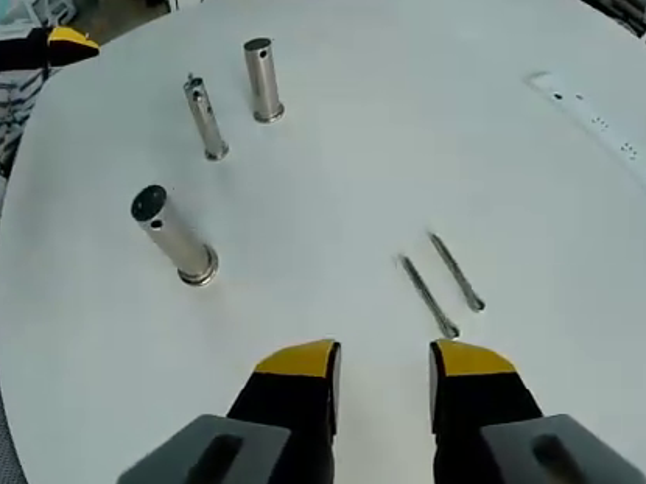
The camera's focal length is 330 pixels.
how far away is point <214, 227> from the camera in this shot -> 19.9 cm.
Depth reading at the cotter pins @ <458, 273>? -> 17.2 cm.
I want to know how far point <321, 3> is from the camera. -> 36.5 cm.
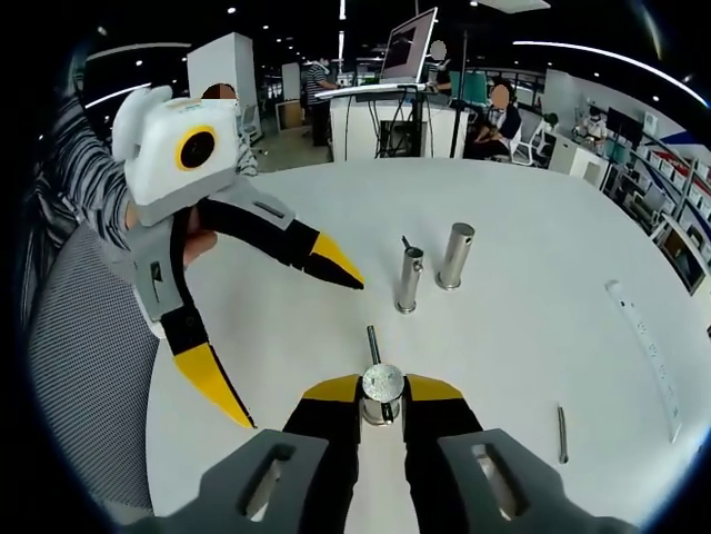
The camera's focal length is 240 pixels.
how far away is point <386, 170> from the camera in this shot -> 42.6 cm.
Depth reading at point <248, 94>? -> 248.9 cm.
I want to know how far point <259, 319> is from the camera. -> 19.3 cm.
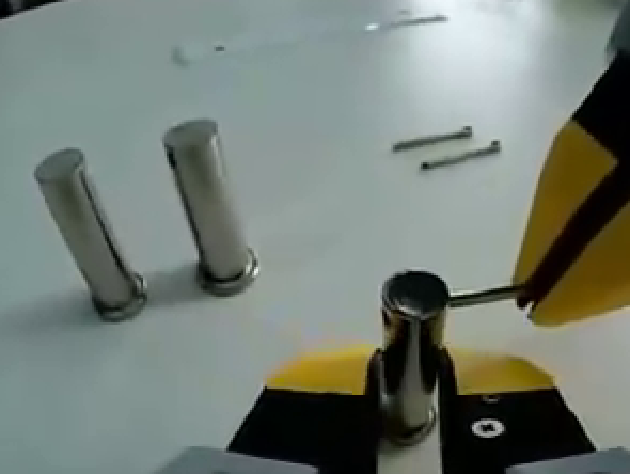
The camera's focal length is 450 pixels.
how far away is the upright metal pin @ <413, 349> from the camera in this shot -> 9.5 cm.
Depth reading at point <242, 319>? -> 16.6 cm.
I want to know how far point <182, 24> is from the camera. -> 47.2 cm.
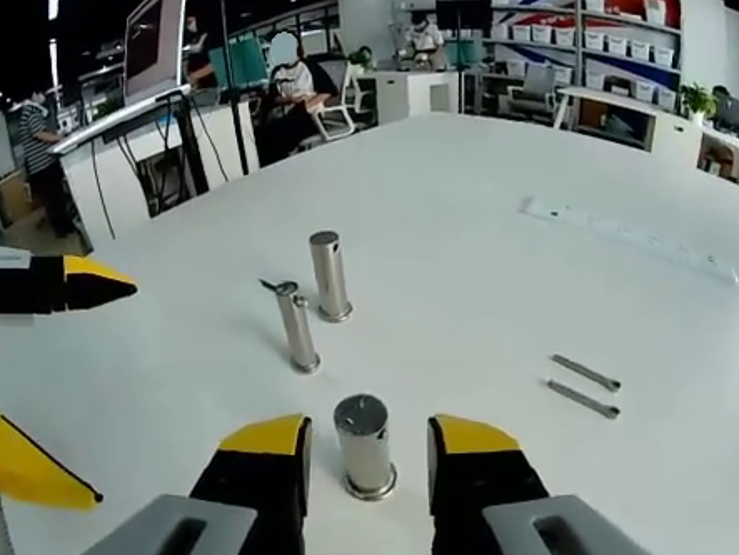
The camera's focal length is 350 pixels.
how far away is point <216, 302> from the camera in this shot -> 28.0 cm.
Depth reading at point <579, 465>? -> 14.3 cm.
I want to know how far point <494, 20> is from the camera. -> 393.2 cm.
